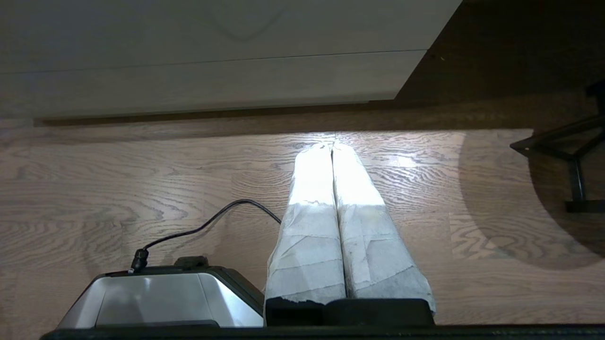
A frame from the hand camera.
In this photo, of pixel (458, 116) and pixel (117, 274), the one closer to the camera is pixel (117, 274).
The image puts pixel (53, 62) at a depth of 58.7 cm.
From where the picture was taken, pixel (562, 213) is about 80.5 cm away.
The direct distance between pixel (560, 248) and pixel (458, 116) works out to 43.3 cm.
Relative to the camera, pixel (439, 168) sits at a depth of 84.4 cm.
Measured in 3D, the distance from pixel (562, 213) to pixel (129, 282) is 105.5 cm.
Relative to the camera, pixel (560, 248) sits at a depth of 79.6 cm.
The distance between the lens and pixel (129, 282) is 60.6 cm.
